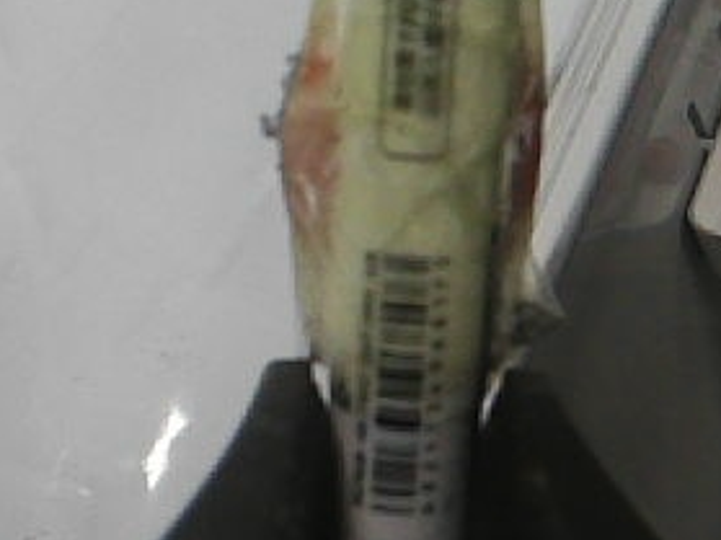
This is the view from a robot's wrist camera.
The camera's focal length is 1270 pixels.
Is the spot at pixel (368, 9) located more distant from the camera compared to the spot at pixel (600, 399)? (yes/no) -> No
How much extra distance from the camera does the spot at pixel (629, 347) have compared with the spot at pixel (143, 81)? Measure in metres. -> 0.146 m
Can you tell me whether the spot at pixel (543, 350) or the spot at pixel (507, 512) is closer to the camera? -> The spot at pixel (507, 512)
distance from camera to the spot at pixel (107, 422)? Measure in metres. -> 0.229 m
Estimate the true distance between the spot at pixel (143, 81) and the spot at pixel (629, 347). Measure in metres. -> 0.203 m
